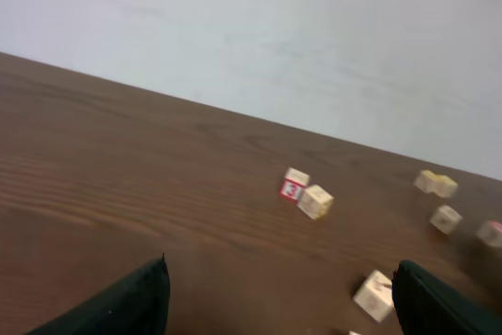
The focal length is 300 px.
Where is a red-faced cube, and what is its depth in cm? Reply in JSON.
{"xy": [295, 182], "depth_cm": 40.7}
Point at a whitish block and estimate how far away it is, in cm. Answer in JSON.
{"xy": [445, 219], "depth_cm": 46.4}
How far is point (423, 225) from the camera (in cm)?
47.2
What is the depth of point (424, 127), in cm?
65.5
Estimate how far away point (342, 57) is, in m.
0.560
